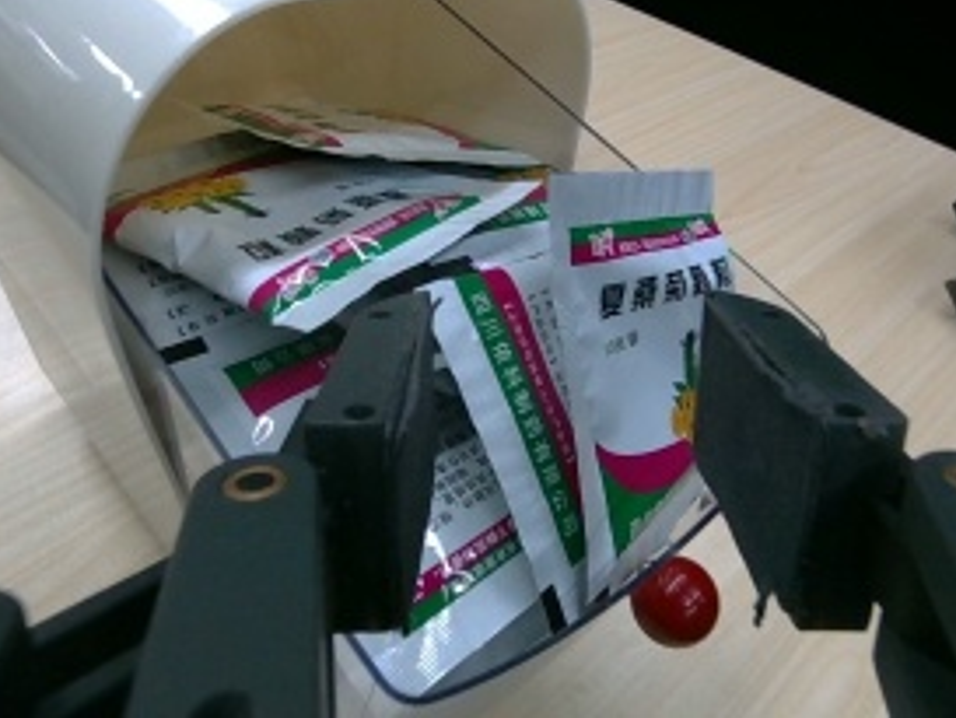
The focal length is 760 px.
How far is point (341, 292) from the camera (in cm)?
13.2
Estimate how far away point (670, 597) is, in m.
0.148
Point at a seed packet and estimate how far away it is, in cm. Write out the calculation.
Position in the image: (639, 253)
Edges: (635, 173), (659, 547)
Span in pixels = sqrt((659 - 635)^2 + (547 - 173)^2) = 375 px
Actual span ≈ 7.7 cm
Distance = focal length * actual span / span in pixels = 760 * 7.7 / 375 = 15.6 cm
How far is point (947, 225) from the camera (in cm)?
48.9
